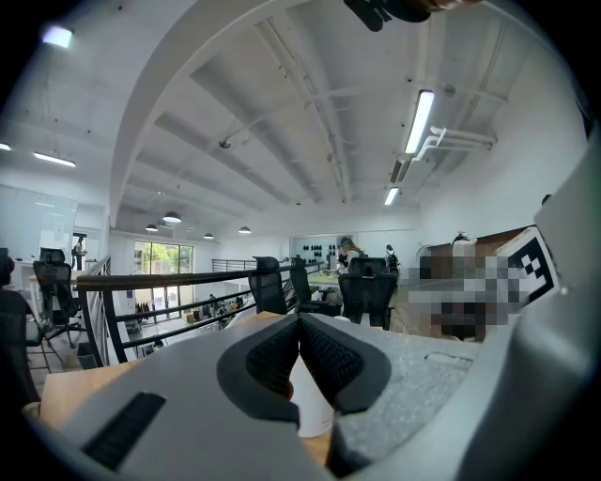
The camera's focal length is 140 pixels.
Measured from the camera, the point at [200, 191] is 4339 mm away.
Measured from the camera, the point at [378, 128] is 2029 mm away.
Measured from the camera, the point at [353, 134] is 2314 mm away.
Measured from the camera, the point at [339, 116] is 1928 mm away.
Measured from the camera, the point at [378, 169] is 3334 mm away.
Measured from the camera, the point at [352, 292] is 1230 mm away.
